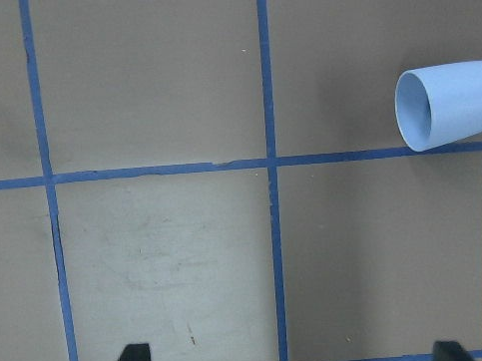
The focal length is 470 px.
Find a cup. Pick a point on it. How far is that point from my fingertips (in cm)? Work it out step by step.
Where the fingertips would meet: at (291, 351), depth: about 15.9 cm
Cup: at (452, 102), depth: about 42.6 cm
Forward = object depth - fingertip depth = 42.6 - 15.9 = 26.7 cm
Right of the fingertips: about 16.6 cm
Down from the fingertips: about -16.2 cm
Distance = sqrt(forward^2 + right^2 + down^2) = sqrt(26.7^2 + 16.6^2 + (-16.2)^2) = 35.4 cm
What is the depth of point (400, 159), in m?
0.51
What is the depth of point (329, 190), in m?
0.51
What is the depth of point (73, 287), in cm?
52.3
